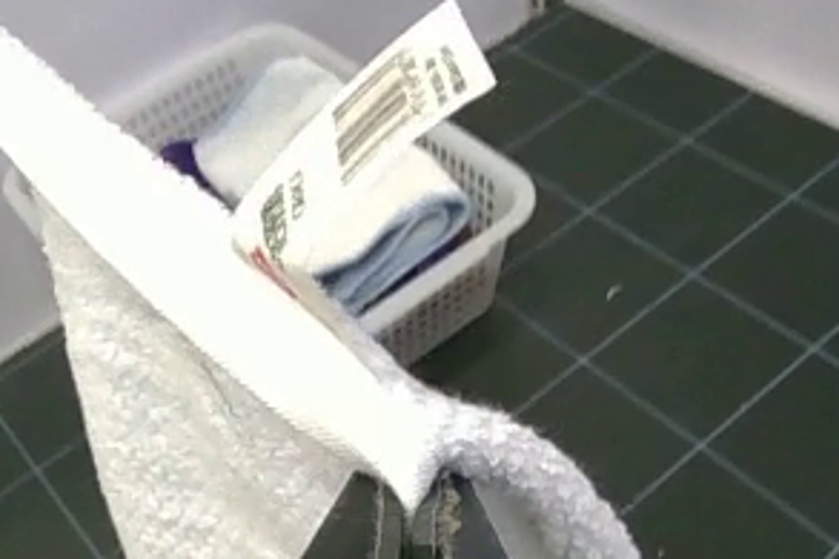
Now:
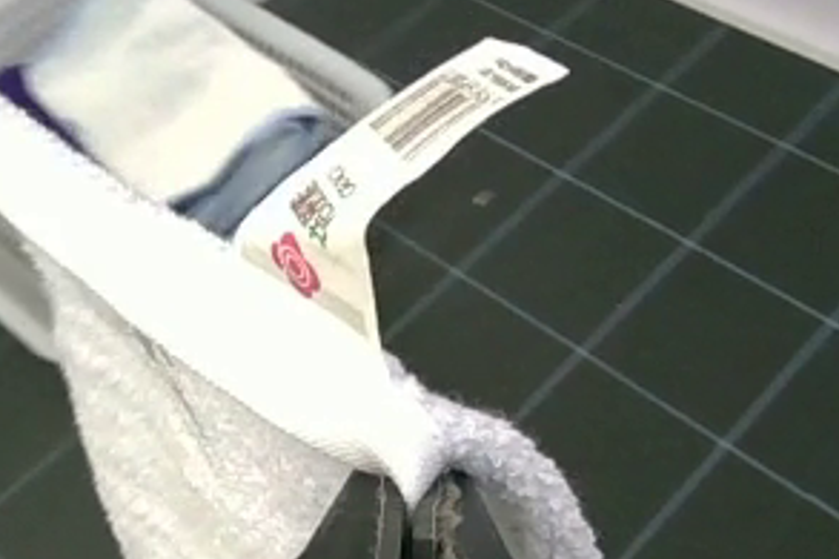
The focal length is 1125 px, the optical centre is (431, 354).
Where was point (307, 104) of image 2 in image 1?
[454, 191]
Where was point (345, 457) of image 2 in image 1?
moved
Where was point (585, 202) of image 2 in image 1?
[713, 302]
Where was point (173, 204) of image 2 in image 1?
[321, 275]
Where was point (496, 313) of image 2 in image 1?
[619, 402]
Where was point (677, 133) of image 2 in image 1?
[808, 242]
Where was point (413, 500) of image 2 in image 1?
moved
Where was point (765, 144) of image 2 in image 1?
out of view
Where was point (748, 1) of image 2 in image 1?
out of view
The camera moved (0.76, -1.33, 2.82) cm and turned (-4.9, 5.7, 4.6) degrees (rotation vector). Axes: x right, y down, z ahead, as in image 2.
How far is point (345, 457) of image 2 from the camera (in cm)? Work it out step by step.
In image 1: it moved, so can't triangulate
Depth: about 14.1 cm
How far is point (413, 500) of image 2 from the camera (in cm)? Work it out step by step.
In image 1: it moved, so can't triangulate
Depth: about 12.6 cm
